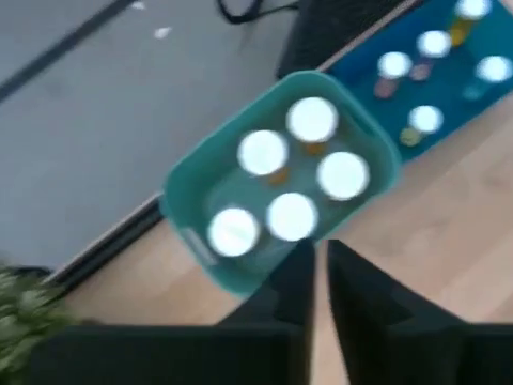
> Width of the white cap seen at (x=291, y=213) please. (Unit: cm) A rough figure will do.
5 cm.
> Which is closest to the camera between the teal bin seen at (x=207, y=186) and the white cap seen at (x=291, y=213)?
The white cap.
